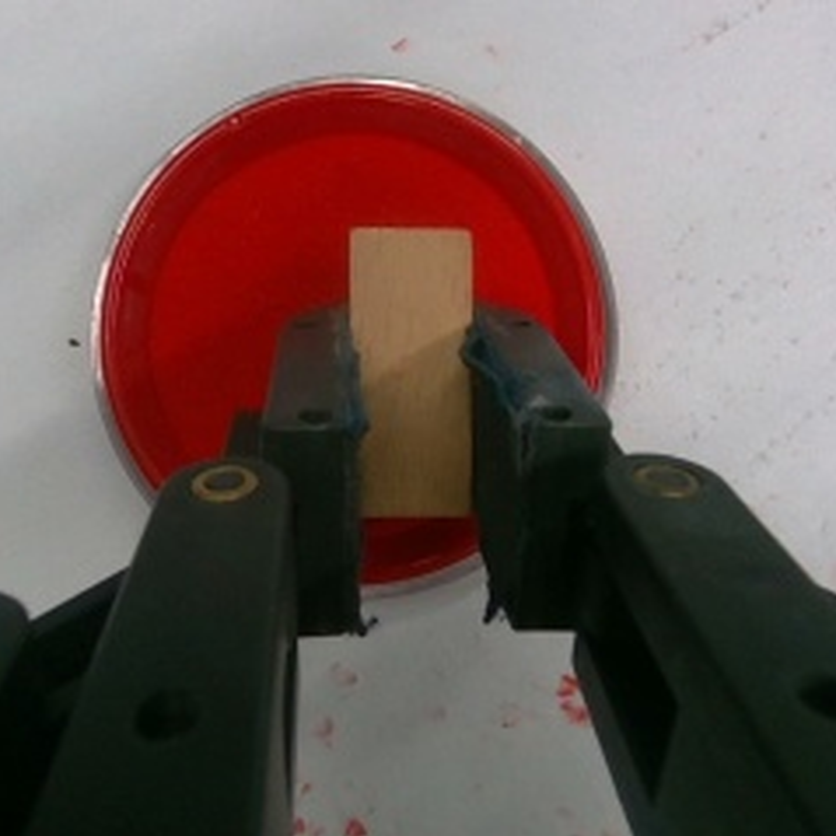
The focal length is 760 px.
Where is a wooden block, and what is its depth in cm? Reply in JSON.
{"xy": [411, 264], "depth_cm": 9.7}
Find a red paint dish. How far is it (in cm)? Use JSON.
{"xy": [337, 155], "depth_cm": 11.5}
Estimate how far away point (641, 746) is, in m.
0.071
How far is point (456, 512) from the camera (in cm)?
10.2
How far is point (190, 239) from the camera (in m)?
0.114
